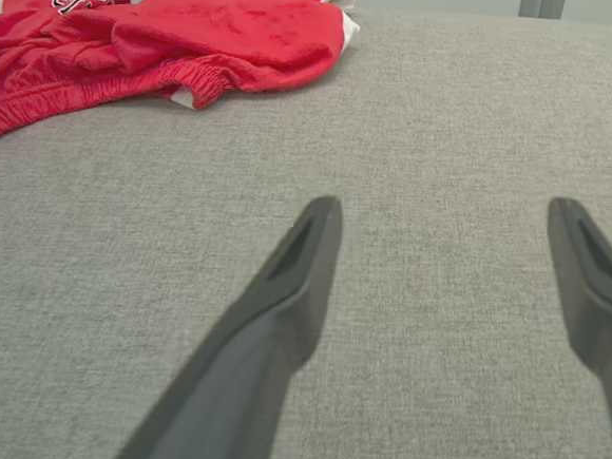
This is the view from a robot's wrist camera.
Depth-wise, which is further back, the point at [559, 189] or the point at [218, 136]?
point at [218, 136]

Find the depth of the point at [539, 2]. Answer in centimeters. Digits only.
69.0

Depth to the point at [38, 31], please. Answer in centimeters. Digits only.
32.8

